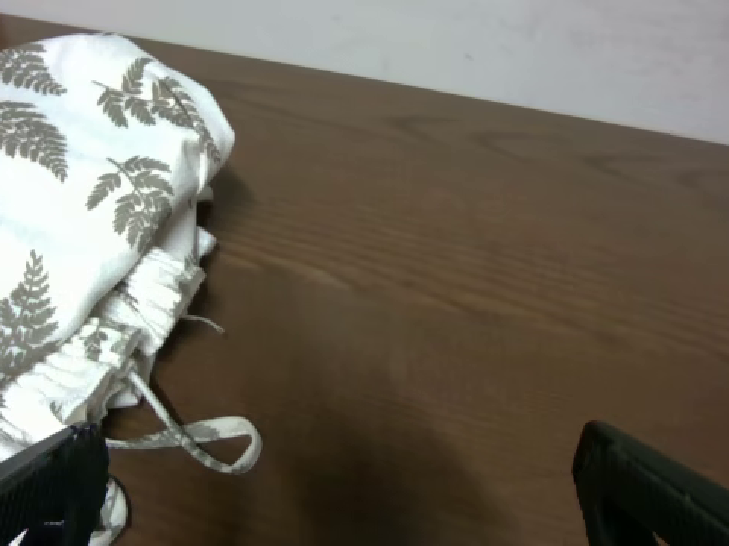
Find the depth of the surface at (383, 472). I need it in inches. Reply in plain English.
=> The surface at (383, 472) has a depth from the camera of 9.4 in.
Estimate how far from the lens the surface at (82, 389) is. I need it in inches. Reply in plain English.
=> The surface at (82, 389) appears at a camera distance of 7.8 in.
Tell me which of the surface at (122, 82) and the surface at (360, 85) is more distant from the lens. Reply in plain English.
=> Of the two, the surface at (122, 82) and the surface at (360, 85), the farther is the surface at (360, 85).
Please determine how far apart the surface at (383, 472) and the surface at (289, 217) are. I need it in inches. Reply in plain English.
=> In the real scene, the surface at (383, 472) and the surface at (289, 217) are separated by 7.9 in, point to point.
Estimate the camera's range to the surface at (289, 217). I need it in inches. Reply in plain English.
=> The surface at (289, 217) is at a depth of 14.5 in.
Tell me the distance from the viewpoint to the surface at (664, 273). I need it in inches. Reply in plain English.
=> In camera coordinates, the surface at (664, 273) has a depth of 15.2 in.
